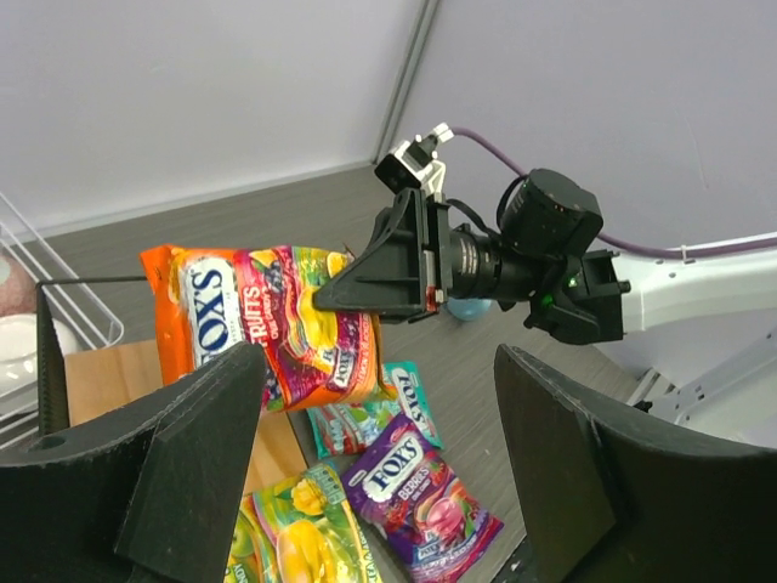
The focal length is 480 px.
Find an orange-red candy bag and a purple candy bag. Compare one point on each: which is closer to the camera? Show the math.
Orange-red candy bag: at (222, 298), depth ≈ 31.1 cm
Purple candy bag: at (403, 488), depth ≈ 50.5 cm
Comparison: 31.1 < 50.5
Closer: orange-red candy bag
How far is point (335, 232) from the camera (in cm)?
85.3
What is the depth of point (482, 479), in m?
0.592
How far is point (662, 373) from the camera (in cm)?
84.5
